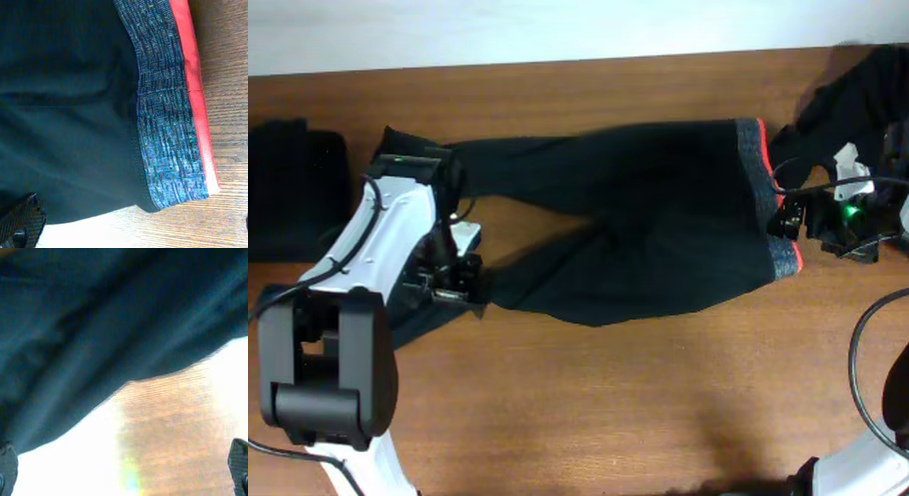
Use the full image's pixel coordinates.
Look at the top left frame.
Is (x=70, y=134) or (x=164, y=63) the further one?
(x=70, y=134)

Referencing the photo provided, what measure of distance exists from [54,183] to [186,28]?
0.602 feet

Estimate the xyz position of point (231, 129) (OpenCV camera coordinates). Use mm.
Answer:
(75, 4, 150)

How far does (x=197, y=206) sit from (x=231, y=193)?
3.0 cm

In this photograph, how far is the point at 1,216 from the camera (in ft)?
0.25

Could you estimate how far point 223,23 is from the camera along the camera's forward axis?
13.5 centimetres

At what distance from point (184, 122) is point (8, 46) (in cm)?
17.2

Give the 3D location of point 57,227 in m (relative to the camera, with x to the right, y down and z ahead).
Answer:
(-0.076, 0.120, 0.267)

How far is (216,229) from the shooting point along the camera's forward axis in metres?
0.17

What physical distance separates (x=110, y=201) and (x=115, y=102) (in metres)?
0.10

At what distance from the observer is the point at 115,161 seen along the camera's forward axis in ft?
0.57

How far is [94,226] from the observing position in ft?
0.78

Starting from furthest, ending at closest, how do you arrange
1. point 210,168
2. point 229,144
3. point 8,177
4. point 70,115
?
point 8,177 > point 70,115 > point 229,144 > point 210,168

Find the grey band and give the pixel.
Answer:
(165, 124)

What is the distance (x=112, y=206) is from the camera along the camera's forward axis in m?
0.21

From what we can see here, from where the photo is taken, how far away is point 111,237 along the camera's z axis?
231mm

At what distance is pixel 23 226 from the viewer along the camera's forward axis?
0.281 feet

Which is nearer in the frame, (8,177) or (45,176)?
(45,176)
